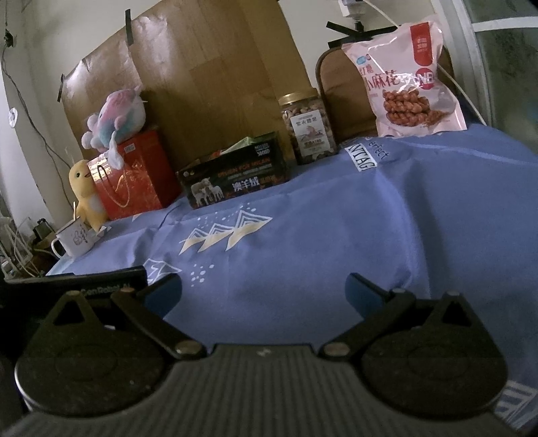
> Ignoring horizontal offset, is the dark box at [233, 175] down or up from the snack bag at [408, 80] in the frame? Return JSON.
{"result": "down"}
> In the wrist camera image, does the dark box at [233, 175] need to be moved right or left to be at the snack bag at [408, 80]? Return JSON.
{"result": "right"}
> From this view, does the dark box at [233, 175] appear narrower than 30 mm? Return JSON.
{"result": false}
